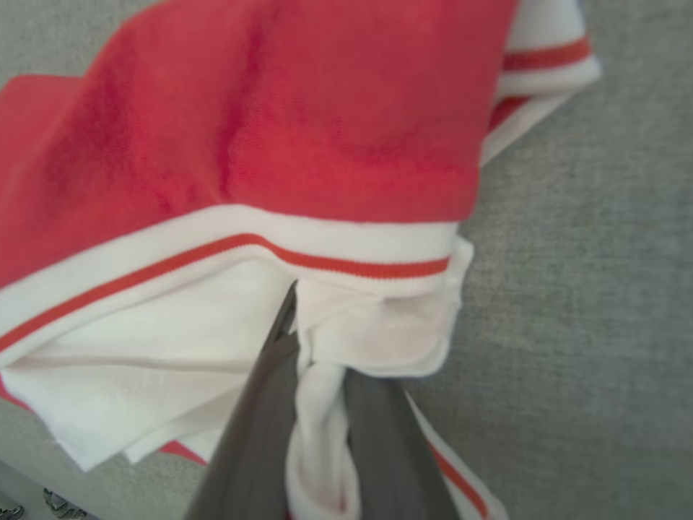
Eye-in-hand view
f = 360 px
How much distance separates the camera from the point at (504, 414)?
about 8.4cm
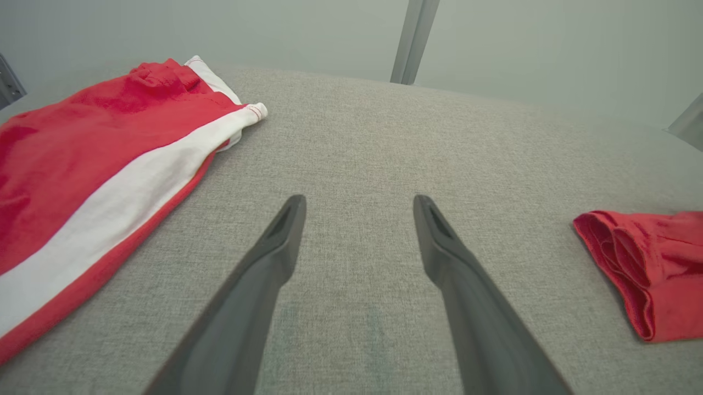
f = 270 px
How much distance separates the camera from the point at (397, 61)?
about 69.1cm
